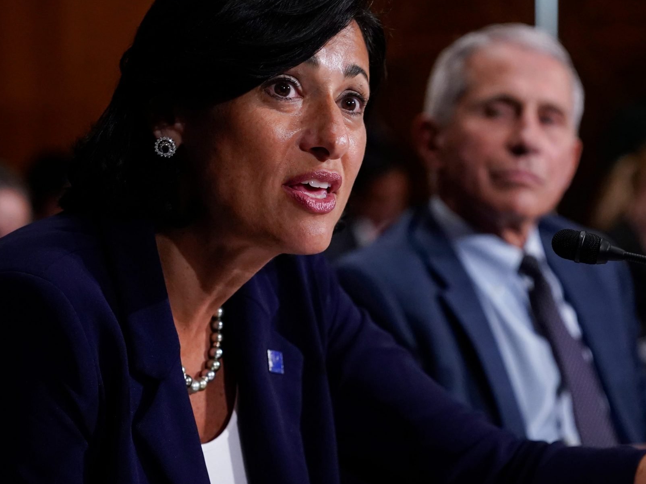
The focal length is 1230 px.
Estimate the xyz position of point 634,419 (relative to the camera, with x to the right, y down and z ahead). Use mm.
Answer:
(565, 322, 2255)

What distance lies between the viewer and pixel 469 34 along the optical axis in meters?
2.26

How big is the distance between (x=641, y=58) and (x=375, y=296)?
481cm

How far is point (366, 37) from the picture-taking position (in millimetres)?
1484

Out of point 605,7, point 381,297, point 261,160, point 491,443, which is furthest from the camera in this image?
point 605,7

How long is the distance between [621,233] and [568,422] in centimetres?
273

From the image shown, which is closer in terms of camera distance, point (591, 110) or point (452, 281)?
point (452, 281)

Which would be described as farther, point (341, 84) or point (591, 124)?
point (591, 124)

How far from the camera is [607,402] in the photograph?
221 cm

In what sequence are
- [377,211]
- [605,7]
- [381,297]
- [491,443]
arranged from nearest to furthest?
[491,443] < [381,297] < [377,211] < [605,7]

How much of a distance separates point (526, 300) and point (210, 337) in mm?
872

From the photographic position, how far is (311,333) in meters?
1.56

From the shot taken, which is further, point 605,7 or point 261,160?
point 605,7

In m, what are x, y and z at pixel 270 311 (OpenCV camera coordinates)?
(-0.07, 0.09, 1.55)

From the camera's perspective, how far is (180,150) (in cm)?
139

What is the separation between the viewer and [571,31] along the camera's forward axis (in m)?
6.57

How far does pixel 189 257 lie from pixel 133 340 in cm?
16

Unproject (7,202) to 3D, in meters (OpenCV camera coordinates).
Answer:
(-0.95, -0.12, 3.69)

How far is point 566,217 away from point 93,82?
280 centimetres

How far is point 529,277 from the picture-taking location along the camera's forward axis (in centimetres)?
223

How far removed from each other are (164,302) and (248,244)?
12 centimetres

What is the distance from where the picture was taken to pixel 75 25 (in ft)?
23.4

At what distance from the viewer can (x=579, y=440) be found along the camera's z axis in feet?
6.87
